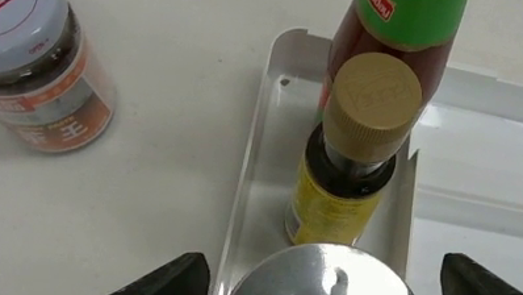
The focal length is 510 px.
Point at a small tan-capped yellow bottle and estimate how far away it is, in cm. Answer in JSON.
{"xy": [372, 108], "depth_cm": 15.6}
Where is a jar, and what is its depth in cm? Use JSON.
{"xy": [4, 33], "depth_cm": 21.0}
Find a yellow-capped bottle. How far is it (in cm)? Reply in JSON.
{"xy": [408, 7], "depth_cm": 17.6}
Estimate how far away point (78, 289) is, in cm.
27.2
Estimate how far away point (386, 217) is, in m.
0.307
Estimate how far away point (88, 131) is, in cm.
28.5
